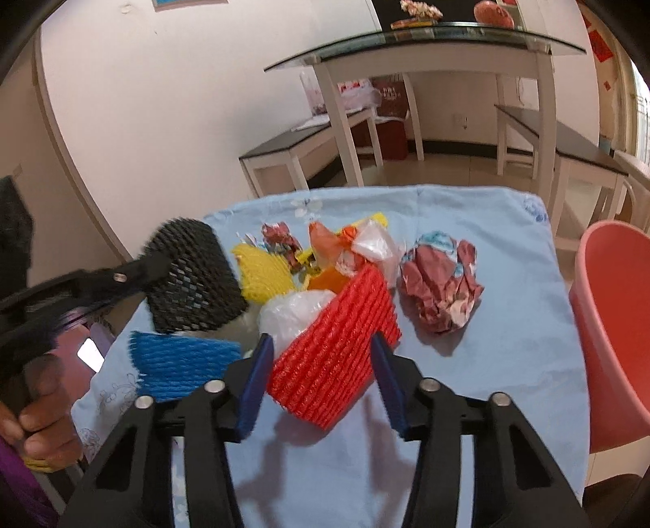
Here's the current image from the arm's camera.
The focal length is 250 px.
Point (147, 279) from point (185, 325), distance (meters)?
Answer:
About 0.041 meters.
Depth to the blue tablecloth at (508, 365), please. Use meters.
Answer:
About 0.125 meters.
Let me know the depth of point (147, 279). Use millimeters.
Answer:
About 138 millimeters.
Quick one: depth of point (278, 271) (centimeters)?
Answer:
About 20.9 centimeters.
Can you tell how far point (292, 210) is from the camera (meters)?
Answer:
About 0.339 meters.
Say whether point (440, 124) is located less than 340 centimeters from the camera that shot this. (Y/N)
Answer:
Y.
